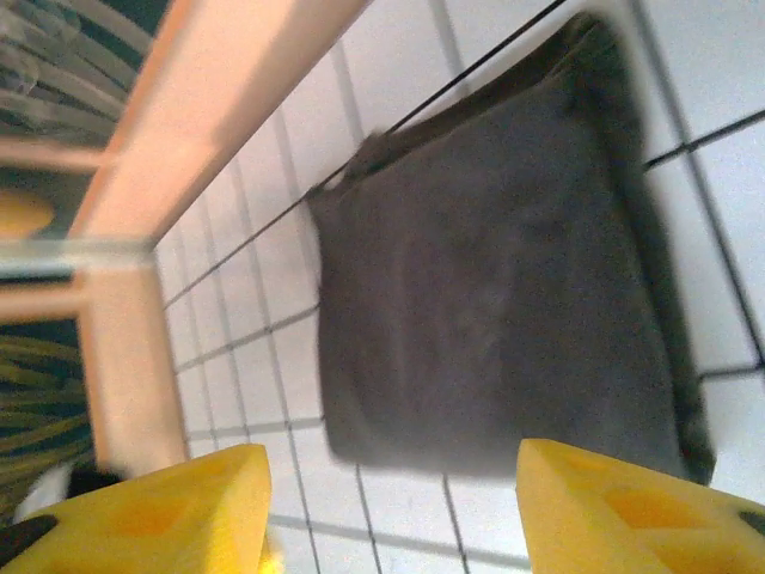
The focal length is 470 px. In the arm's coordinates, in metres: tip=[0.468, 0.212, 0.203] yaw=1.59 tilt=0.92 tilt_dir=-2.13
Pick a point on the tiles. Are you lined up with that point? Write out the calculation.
Tiles: at (526, 38)
Going straight down, the gripper lands at: (683, 360)
Gap right in the picture ≈ -0.074 m
Gap up in the picture ≈ 0.171 m
Picture right, in the arm's axes = (cos(yaw), sin(yaw)) = (cos(1.59), sin(1.59)) = (-0.019, 1.000)
Picture up, in the arm's axes = (-sin(yaw), cos(yaw)) = (-1.000, -0.019)
Move = gap right × picture right + gap up × picture up = -0.074 × (-0.019, 1.000) + 0.171 × (-1.000, -0.019) = (-0.170, -0.077) m
New position = tip + move = (0.468, 0.212) + (-0.170, -0.077) = (0.298, 0.135) m
Length of the move = √((-0.170)² + (-0.077)²) = 0.187 m
Lined up (within 0.02 m)? 0.187 ≥ 0.02, so no
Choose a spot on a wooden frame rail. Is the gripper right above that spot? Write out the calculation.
Wooden frame rail: at (227, 108)
Going straight down, the gripper lands at: (683, 360)
Gap right in the picture ≈ -0.372 m
Gap up in the picture ≈ 0.212 m
Picture right, in the arm's axes = (cos(yaw), sin(yaw)) = (cos(1.59), sin(1.59)) = (-0.019, 1.000)
Picture up, in the arm's axes = (-sin(yaw), cos(yaw)) = (-1.000, -0.019)
Move = gap right × picture right + gap up × picture up = -0.372 × (-0.019, 1.000) + 0.212 × (-1.000, -0.019) = (-0.205, -0.376) m
New position = tip + move = (0.468, 0.212) + (-0.205, -0.376) = (0.263, -0.164) m
Length of the move = √((-0.205)² + (-0.376)²) = 0.428 m
Lined up (within 0.02 m)? 0.428 ≥ 0.02, so no
